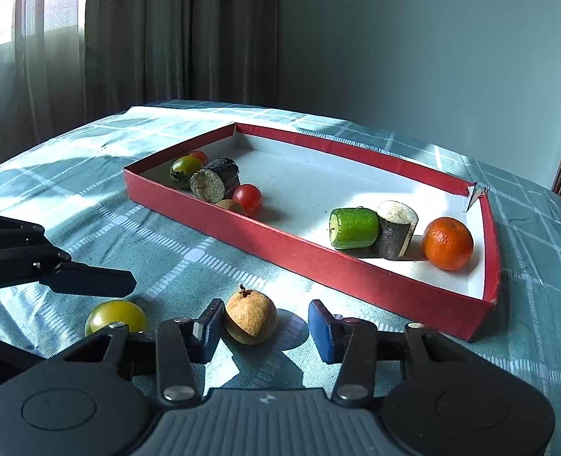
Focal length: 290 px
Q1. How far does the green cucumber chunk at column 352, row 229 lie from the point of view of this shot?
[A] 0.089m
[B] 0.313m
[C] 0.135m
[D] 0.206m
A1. D

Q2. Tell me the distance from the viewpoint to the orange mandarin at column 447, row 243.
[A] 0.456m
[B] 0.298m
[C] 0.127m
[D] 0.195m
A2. D

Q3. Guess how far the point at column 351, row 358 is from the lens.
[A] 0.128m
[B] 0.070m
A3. B

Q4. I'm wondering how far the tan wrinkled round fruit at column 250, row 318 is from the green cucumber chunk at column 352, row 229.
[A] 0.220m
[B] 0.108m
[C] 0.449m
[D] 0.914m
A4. B

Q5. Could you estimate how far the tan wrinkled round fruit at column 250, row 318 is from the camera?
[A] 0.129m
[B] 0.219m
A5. A

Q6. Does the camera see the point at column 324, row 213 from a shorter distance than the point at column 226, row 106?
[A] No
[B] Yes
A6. B

